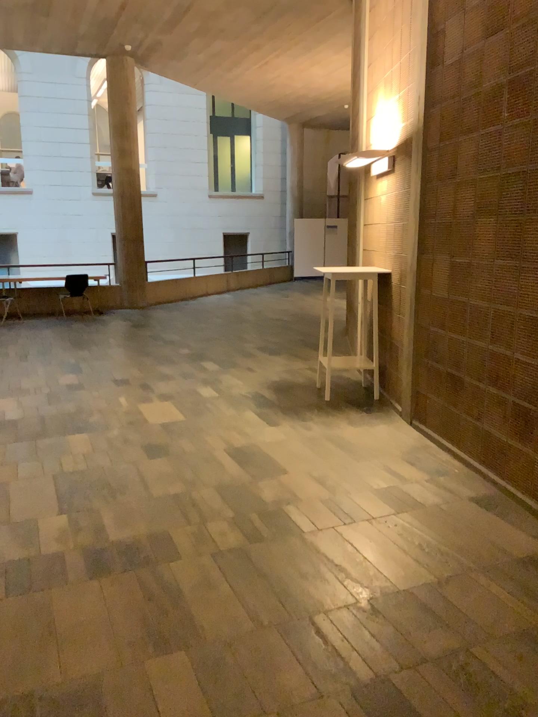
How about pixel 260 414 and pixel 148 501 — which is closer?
pixel 148 501

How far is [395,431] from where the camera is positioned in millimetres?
4586

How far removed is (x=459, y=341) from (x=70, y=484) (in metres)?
2.62

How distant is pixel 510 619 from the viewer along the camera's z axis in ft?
7.75

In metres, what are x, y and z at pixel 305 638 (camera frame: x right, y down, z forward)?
(0.13, 1.06, 2.25)

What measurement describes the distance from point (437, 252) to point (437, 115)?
92 cm

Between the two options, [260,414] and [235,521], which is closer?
[235,521]

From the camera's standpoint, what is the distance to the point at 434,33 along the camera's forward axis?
13.3 ft

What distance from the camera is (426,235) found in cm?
434

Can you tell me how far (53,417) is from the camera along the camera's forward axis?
16.1 feet

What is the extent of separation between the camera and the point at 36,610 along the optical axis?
241 centimetres

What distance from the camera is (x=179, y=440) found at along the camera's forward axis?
4383 mm

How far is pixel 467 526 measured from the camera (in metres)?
3.08

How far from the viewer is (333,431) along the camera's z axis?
15.0 ft

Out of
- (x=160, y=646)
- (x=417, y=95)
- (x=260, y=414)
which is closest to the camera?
(x=160, y=646)

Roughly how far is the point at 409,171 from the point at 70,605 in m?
3.69

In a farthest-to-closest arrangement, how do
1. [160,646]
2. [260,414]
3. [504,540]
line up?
[260,414] > [504,540] > [160,646]

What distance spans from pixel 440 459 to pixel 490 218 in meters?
1.59

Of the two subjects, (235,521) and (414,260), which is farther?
(414,260)

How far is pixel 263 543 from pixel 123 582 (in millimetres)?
697

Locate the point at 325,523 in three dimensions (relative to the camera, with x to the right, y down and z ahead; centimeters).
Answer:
(29, 88, 313)

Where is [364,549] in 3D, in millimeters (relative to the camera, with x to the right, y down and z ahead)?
(453, 928, 2879)

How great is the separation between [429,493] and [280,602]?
4.47 feet
